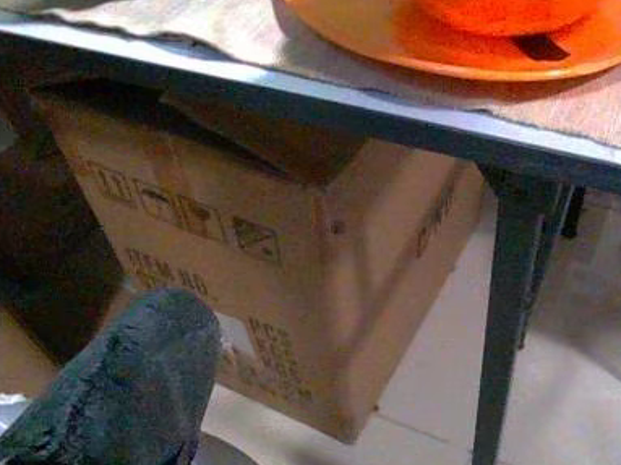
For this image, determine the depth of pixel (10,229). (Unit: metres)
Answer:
1.106 m
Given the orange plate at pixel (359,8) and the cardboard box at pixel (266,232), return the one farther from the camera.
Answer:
The cardboard box
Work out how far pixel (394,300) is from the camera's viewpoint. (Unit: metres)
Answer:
0.846 m
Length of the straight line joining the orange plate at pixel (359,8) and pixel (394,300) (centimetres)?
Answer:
55.5 cm
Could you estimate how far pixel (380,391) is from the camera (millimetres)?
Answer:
925 mm
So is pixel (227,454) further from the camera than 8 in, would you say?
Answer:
Yes
